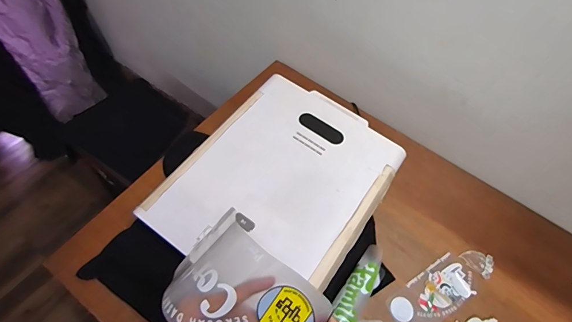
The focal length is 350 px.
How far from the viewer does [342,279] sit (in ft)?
2.690

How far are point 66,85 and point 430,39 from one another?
1927 mm

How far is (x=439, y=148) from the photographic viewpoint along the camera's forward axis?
108.0 centimetres

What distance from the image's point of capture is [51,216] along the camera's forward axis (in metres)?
1.605

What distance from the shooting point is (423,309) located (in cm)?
83.2

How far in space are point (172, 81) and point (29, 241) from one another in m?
1.132

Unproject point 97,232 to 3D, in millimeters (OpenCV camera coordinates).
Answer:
(-455, 170, 834)

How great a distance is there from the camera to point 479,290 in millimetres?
865

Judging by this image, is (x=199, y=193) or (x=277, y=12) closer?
(x=199, y=193)

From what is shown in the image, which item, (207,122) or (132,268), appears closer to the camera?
(132,268)

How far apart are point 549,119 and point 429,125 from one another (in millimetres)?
293

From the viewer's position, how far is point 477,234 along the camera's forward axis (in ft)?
3.115

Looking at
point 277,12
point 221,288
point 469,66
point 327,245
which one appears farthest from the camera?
point 277,12

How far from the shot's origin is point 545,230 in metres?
0.971

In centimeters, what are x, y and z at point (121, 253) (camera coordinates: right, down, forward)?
(-37.5, 21.1, 78.9)

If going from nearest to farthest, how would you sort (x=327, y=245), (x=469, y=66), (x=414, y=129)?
(x=327, y=245) < (x=469, y=66) < (x=414, y=129)

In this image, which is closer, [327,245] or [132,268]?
[327,245]

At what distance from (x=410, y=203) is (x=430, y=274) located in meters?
0.196

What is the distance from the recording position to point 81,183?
1.677 metres

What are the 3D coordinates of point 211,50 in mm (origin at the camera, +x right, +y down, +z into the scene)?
(-435, -649, 2002)

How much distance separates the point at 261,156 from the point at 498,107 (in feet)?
2.132

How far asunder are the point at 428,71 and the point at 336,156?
0.420m

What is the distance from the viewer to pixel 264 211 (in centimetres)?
74.1
